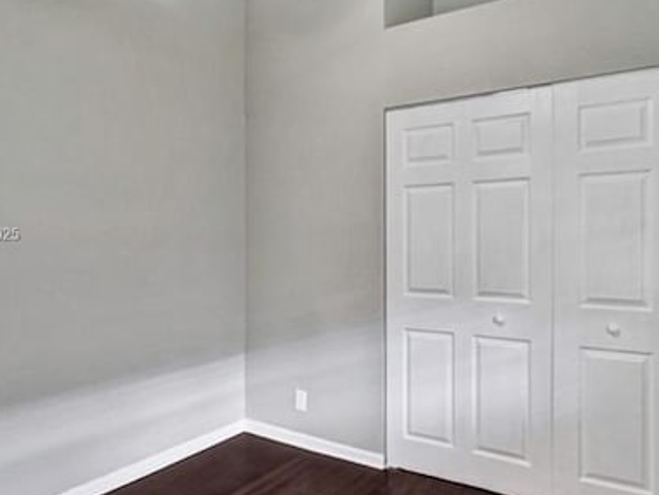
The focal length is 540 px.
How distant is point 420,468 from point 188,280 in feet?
5.63

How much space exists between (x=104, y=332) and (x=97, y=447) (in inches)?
22.9

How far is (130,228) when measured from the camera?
2.97 metres

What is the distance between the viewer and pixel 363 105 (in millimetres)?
3067

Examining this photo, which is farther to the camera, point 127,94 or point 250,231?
point 250,231

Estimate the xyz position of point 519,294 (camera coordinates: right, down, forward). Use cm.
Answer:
(92, 22, 256)

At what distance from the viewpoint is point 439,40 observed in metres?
2.77

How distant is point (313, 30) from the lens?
130 inches

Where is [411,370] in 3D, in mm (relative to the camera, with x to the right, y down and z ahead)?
(454, 669, 2918)

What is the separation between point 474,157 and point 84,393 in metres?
2.30

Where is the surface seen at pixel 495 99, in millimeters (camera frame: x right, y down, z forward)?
(824, -733, 2602)

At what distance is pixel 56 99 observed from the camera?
2.61 meters

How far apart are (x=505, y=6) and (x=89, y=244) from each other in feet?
7.85

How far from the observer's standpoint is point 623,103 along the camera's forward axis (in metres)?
2.26

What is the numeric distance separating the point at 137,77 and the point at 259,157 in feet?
2.95

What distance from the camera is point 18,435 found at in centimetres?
251

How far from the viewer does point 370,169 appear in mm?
3043

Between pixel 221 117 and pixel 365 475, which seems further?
pixel 221 117

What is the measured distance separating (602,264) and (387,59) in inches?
61.8

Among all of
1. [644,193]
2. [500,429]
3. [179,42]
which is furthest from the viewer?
[179,42]

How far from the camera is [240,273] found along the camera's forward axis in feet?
11.9

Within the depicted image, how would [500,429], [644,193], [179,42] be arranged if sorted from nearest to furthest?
[644,193] < [500,429] < [179,42]

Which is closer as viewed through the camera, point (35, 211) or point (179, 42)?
point (35, 211)
